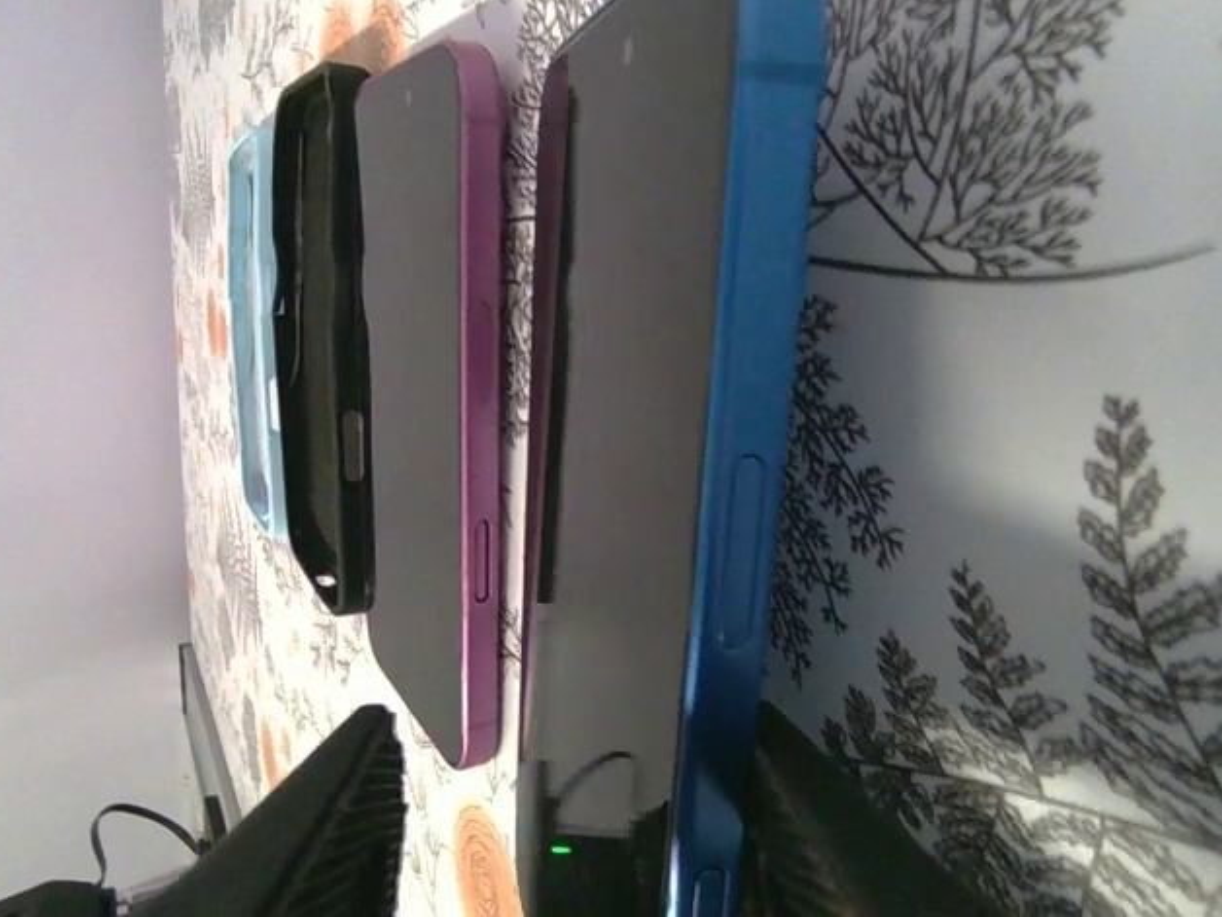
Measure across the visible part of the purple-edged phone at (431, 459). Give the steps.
Physical size ≈ 14.4 cm
Edges: (431, 49), (431, 738)
Size in pixels = 738 − 49 = 689 px
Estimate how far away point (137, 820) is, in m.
0.858
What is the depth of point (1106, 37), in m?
0.065
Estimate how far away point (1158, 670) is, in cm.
6.5
